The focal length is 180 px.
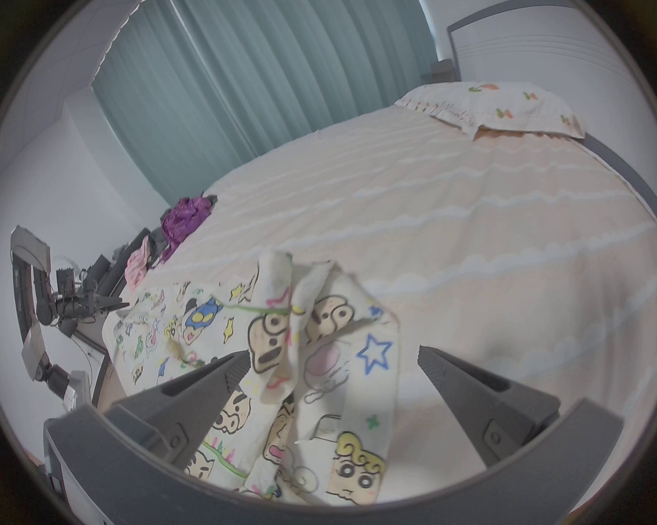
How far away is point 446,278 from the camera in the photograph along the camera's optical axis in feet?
0.403

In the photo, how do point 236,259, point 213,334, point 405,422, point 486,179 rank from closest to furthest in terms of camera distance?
1. point 405,422
2. point 213,334
3. point 486,179
4. point 236,259

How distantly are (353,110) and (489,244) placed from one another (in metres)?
1.492

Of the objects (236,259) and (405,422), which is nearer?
(405,422)

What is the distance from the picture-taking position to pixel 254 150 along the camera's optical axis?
138.9cm

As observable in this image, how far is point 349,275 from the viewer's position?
162mm

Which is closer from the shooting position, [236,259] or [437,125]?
[236,259]

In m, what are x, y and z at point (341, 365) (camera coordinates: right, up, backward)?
(0.009, -0.071, -0.113)

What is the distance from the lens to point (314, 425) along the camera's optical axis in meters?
0.091

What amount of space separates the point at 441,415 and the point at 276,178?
572mm

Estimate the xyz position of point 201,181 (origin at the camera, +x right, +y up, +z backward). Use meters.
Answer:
(-1.402, 0.901, -1.633)

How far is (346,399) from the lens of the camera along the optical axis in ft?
0.319

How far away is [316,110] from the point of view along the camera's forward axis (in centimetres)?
112.0

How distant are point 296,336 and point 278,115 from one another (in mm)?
1657

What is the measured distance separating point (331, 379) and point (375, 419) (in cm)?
3.9

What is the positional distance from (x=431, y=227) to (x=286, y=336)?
159mm

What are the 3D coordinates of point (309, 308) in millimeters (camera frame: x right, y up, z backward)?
(-13, -31, -119)

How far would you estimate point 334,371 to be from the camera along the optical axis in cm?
11.2

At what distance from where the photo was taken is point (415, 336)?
0.352 feet

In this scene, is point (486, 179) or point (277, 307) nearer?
point (277, 307)

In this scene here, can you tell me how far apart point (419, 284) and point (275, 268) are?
107 millimetres

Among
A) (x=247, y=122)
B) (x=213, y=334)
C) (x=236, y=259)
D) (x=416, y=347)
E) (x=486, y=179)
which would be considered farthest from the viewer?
(x=247, y=122)

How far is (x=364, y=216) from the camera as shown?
208 mm
